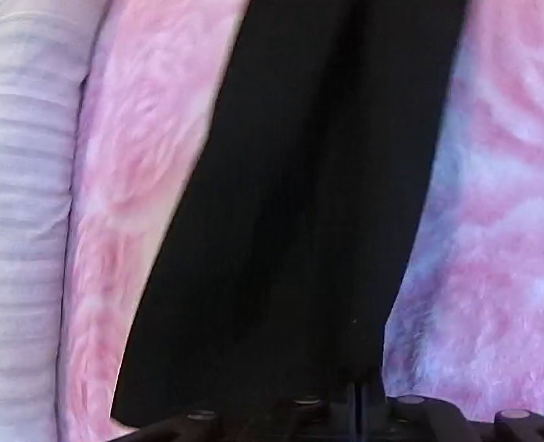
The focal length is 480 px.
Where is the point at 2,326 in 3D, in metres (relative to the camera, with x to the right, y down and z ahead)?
(-0.209, 0.071, 0.319)

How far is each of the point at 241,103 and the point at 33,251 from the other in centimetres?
23.0

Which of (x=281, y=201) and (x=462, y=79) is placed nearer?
(x=462, y=79)

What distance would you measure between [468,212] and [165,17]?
0.801ft

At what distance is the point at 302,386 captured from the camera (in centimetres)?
17.0

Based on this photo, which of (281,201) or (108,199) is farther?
(108,199)

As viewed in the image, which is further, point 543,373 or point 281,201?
point 281,201

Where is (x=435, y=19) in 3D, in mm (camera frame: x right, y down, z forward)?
(52, -70, 147)

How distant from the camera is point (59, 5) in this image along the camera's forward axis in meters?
0.326

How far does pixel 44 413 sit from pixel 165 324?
0.767 feet

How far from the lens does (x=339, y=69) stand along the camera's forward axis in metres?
0.173

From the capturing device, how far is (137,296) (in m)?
0.273

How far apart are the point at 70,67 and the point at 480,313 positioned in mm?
343

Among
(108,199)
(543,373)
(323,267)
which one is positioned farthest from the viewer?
(108,199)

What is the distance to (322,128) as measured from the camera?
0.175m

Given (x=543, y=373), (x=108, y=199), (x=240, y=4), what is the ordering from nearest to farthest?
(x=543, y=373), (x=240, y=4), (x=108, y=199)

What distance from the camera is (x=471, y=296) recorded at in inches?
5.34

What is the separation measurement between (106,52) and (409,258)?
12.18 inches

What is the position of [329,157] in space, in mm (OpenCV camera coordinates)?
(20, -23, 171)

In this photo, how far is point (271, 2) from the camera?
19.2cm

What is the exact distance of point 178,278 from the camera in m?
0.196

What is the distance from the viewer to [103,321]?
30.3 centimetres
